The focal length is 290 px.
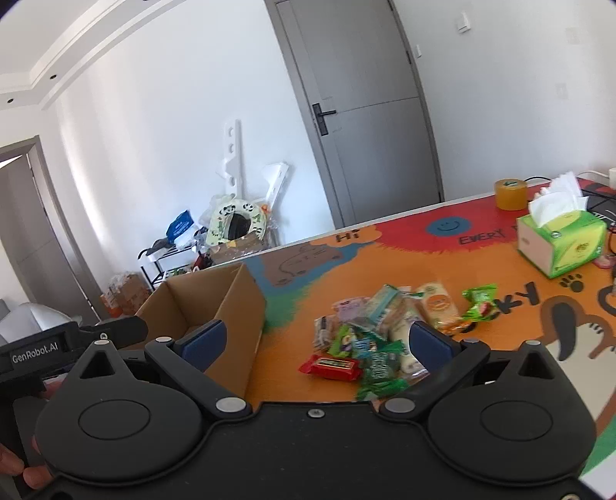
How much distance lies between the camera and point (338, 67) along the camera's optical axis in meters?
1.65

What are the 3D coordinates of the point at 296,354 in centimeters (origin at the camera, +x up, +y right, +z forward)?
(-12.7, -2.5, 35.0)

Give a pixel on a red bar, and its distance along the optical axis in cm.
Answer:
(333,367), 28.9 cm

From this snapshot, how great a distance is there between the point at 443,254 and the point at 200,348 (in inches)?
17.11

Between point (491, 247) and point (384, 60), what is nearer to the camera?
point (491, 247)

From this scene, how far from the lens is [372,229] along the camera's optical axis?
2.055 feet

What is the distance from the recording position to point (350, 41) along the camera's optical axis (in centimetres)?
156.2

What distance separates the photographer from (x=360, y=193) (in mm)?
2038

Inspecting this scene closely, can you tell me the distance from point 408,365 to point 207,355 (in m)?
0.21

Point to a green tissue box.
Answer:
(558, 242)

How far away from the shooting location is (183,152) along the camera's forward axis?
74.78 inches

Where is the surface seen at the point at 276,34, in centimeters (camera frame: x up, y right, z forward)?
(151.8, -27.8, 153.8)

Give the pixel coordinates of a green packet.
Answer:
[479,304]

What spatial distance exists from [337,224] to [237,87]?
1.25 m

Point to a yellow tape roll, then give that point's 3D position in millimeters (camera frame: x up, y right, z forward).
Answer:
(510, 194), at (125, 408, 495)

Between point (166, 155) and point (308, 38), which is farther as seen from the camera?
point (166, 155)

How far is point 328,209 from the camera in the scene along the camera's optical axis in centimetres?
208.7

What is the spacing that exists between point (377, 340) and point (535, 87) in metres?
1.00

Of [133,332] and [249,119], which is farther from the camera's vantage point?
[249,119]

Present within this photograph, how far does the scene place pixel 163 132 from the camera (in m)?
1.83

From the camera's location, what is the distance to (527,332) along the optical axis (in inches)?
9.87
